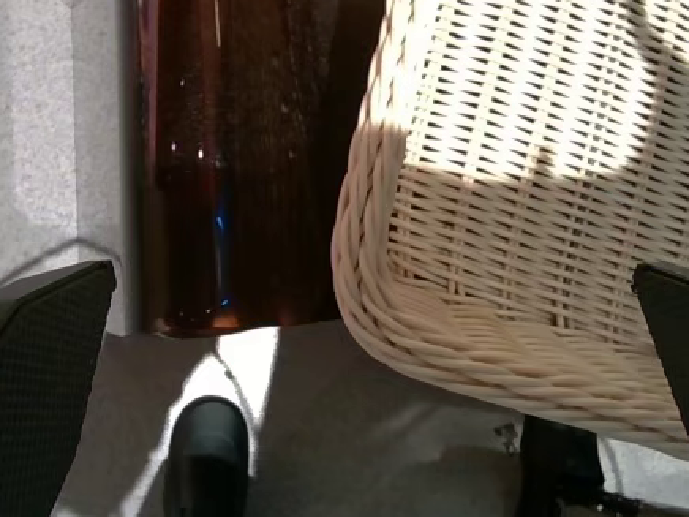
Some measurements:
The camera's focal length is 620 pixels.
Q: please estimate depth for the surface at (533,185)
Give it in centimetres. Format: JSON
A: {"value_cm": 26.3}
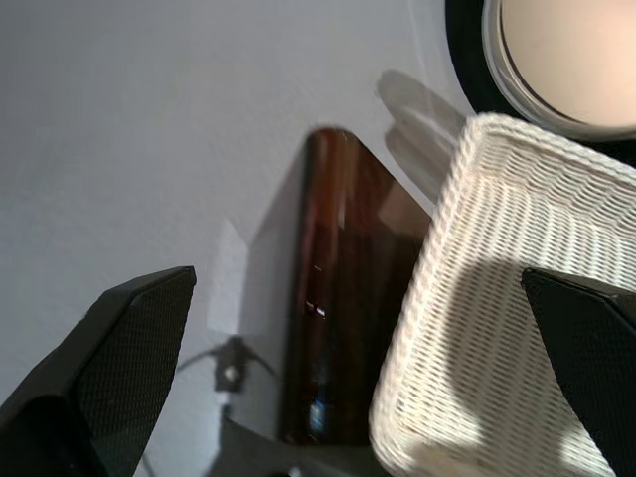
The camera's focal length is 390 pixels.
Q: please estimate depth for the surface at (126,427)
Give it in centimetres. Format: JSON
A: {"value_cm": 7.9}
